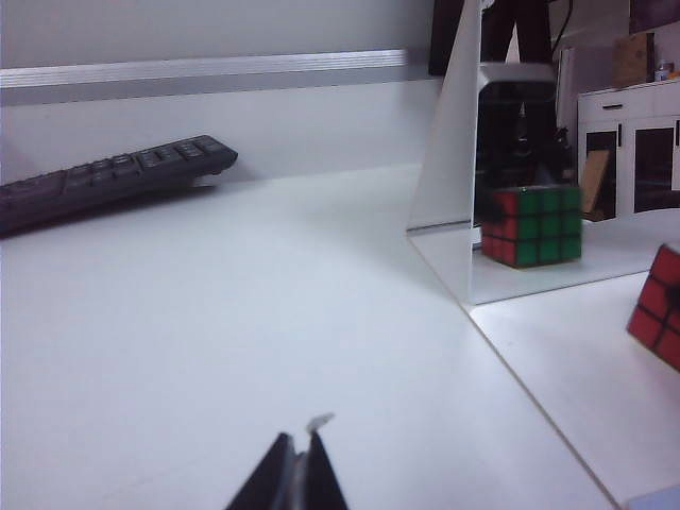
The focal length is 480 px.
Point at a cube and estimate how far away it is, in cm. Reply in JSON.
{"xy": [537, 233], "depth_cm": 34.9}
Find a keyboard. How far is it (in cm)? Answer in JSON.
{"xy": [46, 197], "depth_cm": 39.8}
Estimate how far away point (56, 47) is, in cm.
47.5
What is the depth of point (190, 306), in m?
0.315
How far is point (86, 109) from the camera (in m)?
0.492
